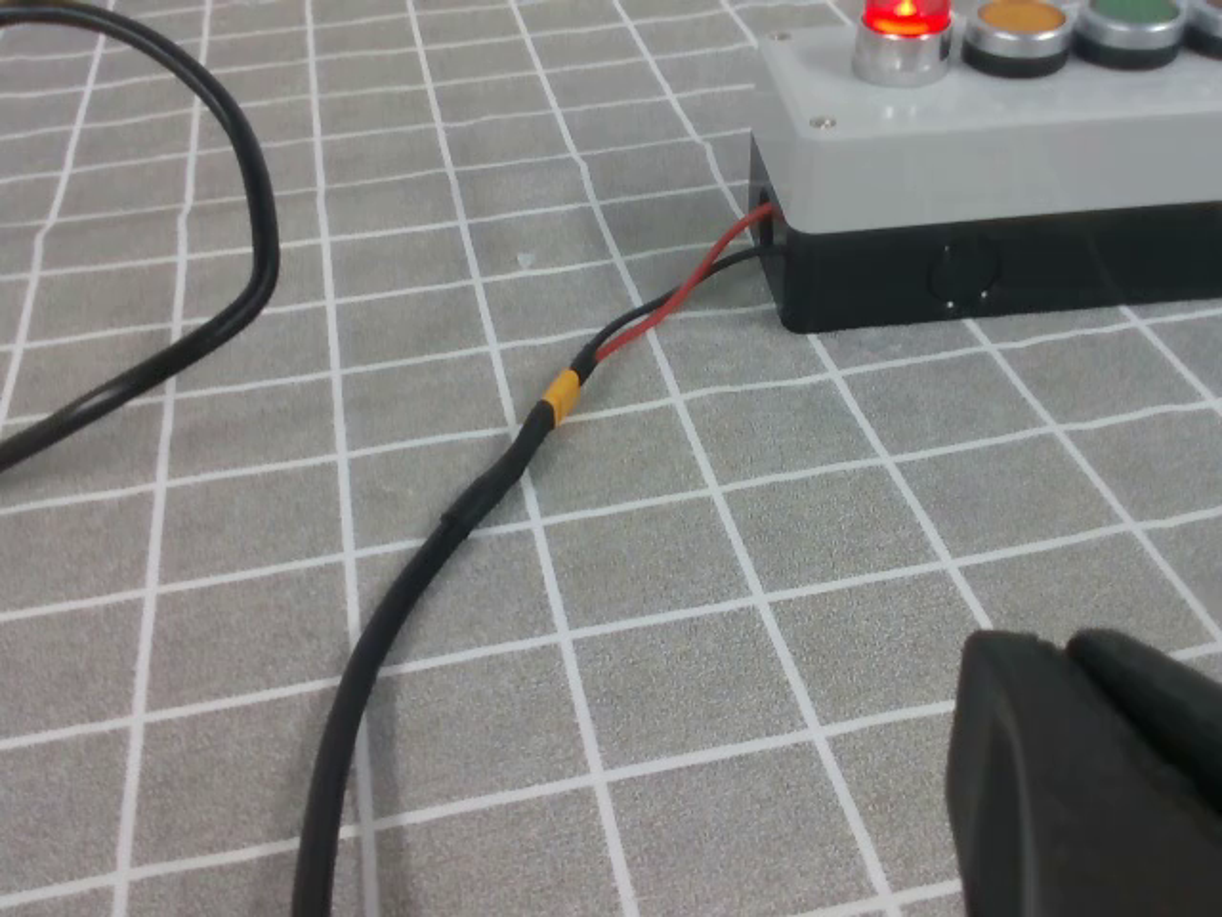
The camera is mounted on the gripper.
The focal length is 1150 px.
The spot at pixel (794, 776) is 0.0 centimetres above the table.
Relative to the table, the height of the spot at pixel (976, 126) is 6.4 centimetres.
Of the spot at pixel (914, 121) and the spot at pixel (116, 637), the spot at pixel (116, 637) is lower.
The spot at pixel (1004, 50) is 7.4 centimetres above the table.
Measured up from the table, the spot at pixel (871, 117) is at 6.6 centimetres.
